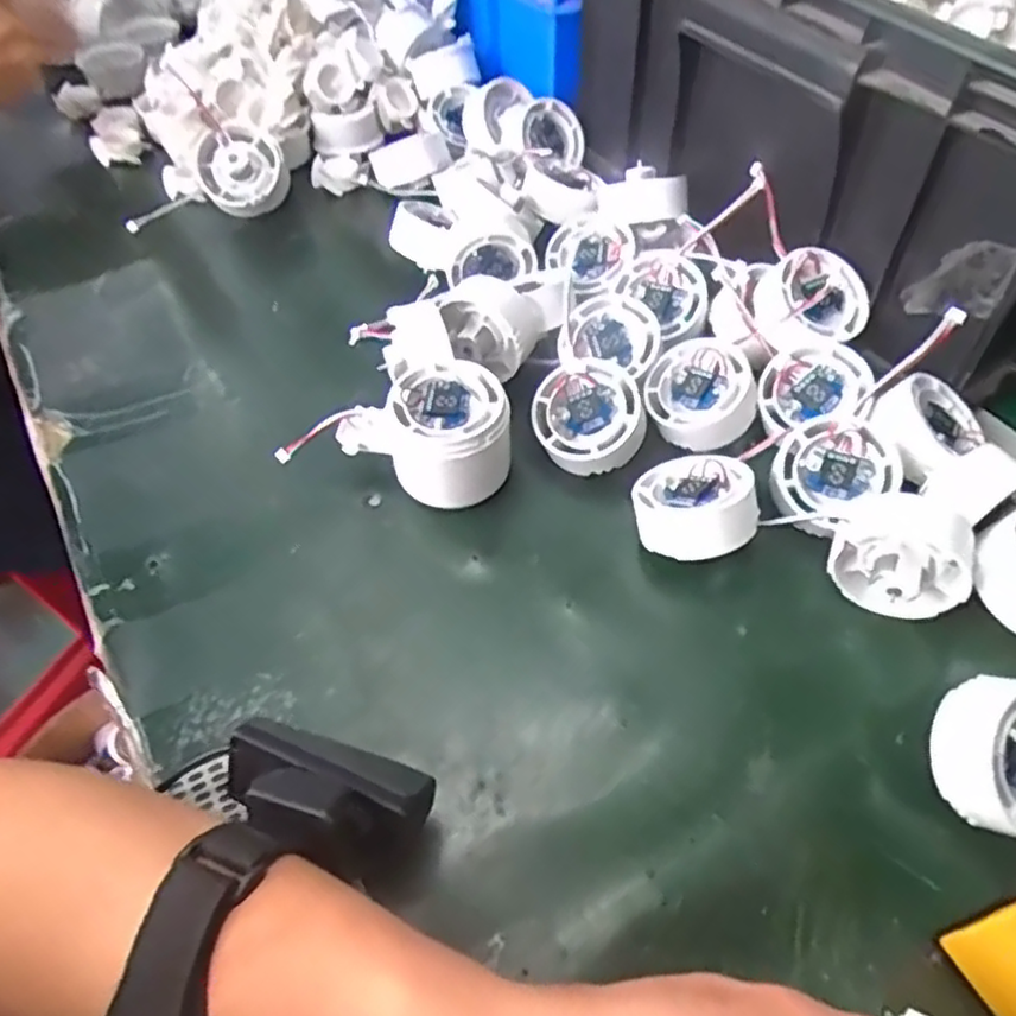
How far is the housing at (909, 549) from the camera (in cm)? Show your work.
Endpoints: (827, 557), (973, 557)
Real size: about 6.4 cm
Size in pixels = 973 - 827 = 146 px
Focal length: about 800 px
Depth = focal length * real size / size in pixels = 800 * 6.4 / 146 = 35.1 cm
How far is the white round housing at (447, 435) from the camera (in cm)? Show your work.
Endpoints: (454, 360), (454, 510)
Real size: about 7.4 cm
Size in pixels = 510 - 360 = 150 px
Depth = focal length * real size / size in pixels = 800 * 7.4 / 150 = 39.5 cm
